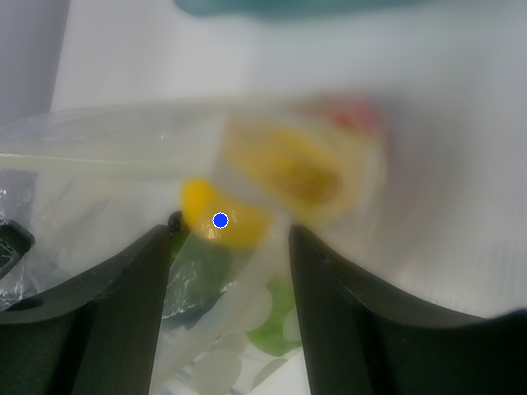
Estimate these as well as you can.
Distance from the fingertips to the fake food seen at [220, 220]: 4.0 cm.
